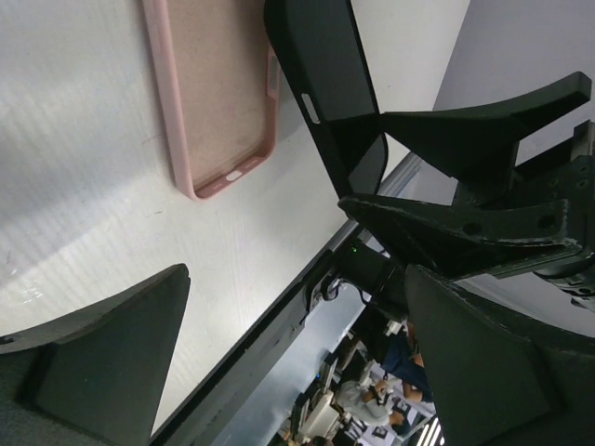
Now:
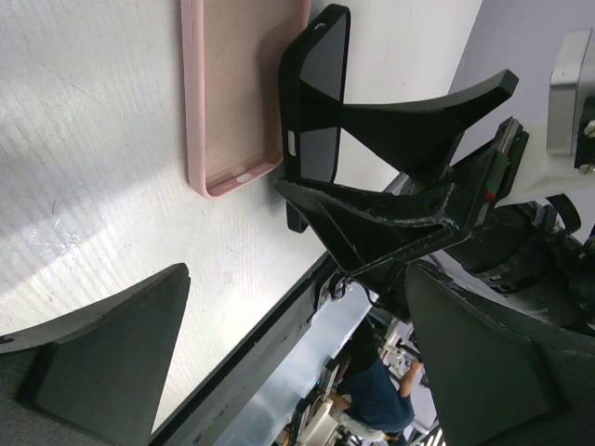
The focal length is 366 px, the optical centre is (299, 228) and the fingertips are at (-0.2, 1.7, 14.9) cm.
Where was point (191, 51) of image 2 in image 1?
[161, 57]
